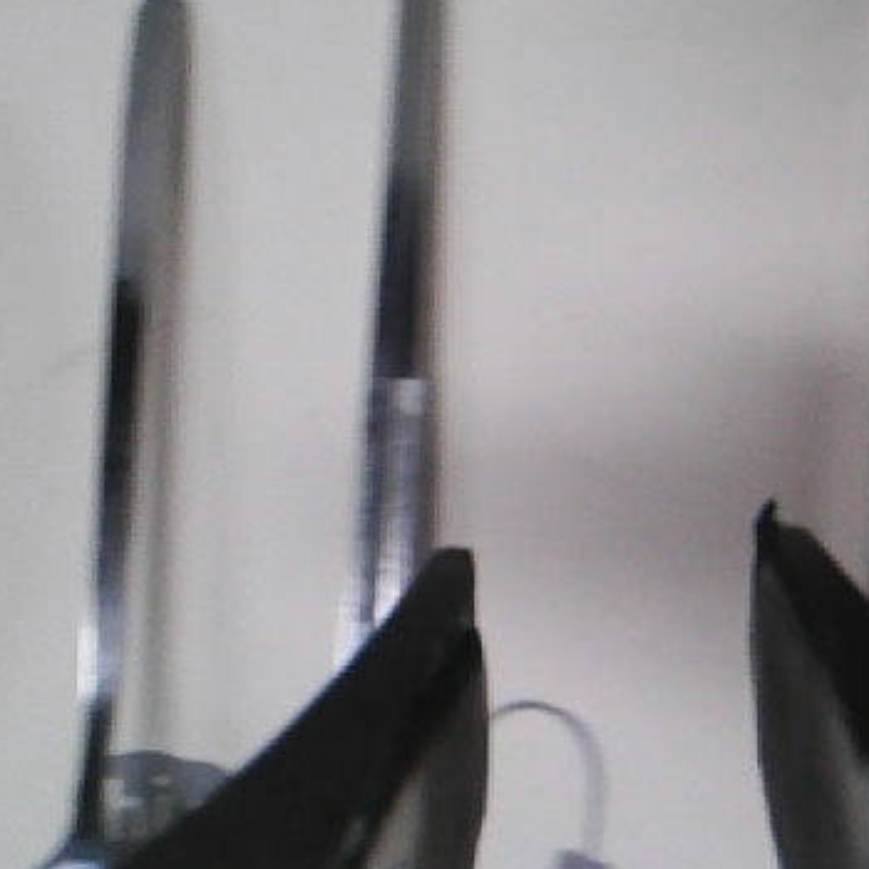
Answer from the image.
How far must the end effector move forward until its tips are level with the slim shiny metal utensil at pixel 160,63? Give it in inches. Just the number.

4.5

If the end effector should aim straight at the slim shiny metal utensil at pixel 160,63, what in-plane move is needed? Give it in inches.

left 3.1, up 1.3

